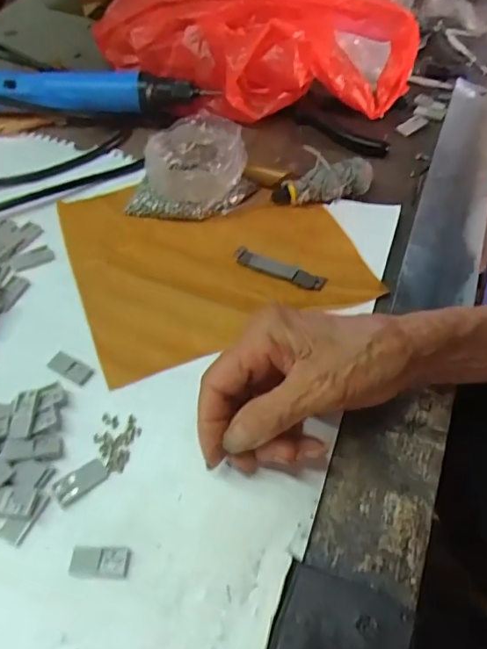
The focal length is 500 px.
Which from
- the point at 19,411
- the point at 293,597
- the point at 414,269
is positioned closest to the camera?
the point at 293,597

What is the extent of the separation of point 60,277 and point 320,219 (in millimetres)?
197

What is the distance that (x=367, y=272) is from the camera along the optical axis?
348mm

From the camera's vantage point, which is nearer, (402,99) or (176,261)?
(176,261)

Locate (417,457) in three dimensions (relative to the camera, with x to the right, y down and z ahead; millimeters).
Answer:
(97, 74, 279)

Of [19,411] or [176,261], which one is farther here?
[176,261]

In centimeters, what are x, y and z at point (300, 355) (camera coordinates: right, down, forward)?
(2.7, 1.5, 23.9)

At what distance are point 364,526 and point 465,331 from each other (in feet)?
0.371

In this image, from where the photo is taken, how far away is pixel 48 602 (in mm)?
242

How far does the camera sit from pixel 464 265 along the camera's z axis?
35.1cm

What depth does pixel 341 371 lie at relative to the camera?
0.749 feet

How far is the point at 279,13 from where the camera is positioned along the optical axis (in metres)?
0.459

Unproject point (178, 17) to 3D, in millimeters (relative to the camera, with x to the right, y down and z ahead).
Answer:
(-60, -287, 466)

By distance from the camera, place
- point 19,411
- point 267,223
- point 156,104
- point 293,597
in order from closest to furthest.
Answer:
point 293,597
point 19,411
point 267,223
point 156,104

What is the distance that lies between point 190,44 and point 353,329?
349mm

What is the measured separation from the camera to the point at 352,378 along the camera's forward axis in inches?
9.03

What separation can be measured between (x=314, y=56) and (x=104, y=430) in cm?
35.5

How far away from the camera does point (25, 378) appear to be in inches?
12.33

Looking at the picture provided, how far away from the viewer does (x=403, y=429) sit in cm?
29.0

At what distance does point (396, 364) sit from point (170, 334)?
0.151 meters

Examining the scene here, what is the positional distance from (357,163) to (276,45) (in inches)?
5.26

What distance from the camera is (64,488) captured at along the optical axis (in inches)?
10.67

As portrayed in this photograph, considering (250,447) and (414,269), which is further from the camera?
(414,269)
